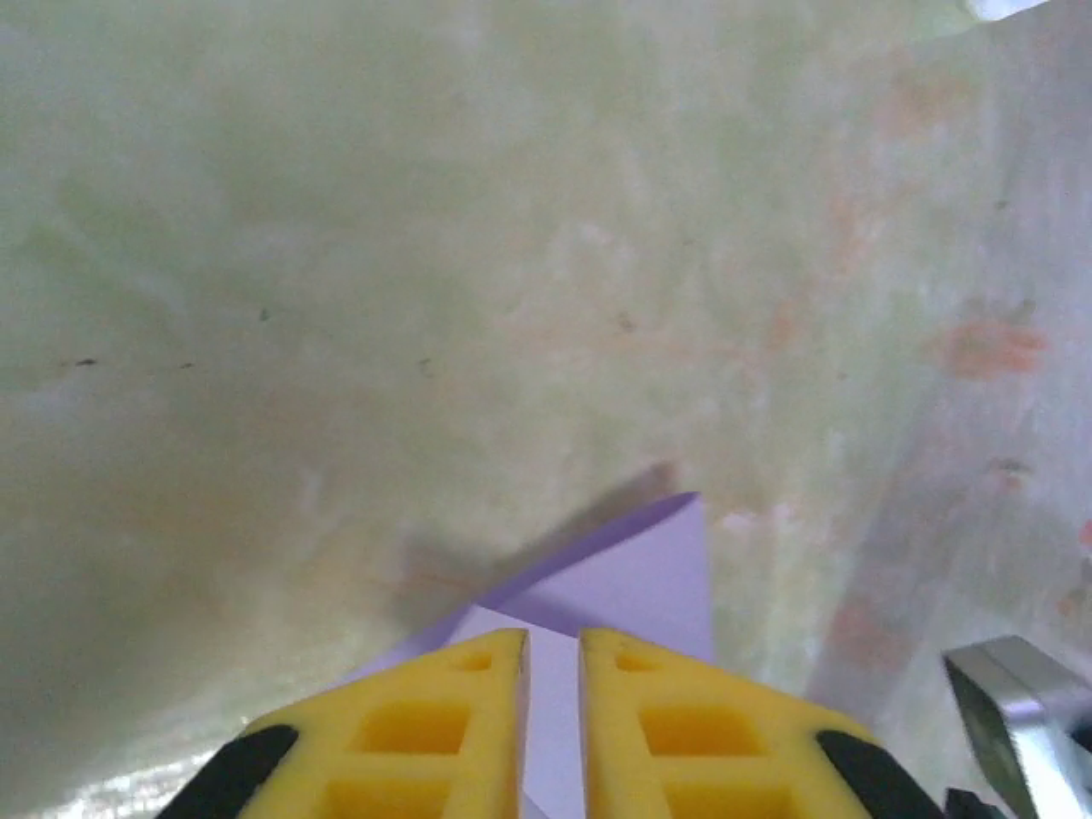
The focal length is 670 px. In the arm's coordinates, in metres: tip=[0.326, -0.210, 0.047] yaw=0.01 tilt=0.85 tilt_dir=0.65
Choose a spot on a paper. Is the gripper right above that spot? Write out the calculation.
Paper: at (635, 579)
Spot straight below the gripper: (422, 564)
Offset right in the image ~ 0.052 m
Offset up in the image ~ -0.012 m
Image right, in the arm's axes = (cos(yaw), sin(yaw)) = (cos(0.01), sin(0.01)) = (1.000, 0.010)
Image up, in the arm's axes = (-sin(yaw), cos(yaw)) = (-0.010, 1.000)
Move = offset right * image right + offset up * image up = 0.052 * (1.000, 0.010) + (-0.012) * (-0.010, 1.000) = (0.052, -0.011) m
Goal = tip + move = (0.326, -0.210) + (0.052, -0.011) = (0.378, -0.221) m
Distance to move = sqrt(0.052**2 + (-0.011)**2) = 0.053 m
Lined up (within 0.02 m)? 0.053 >= 0.02, so no
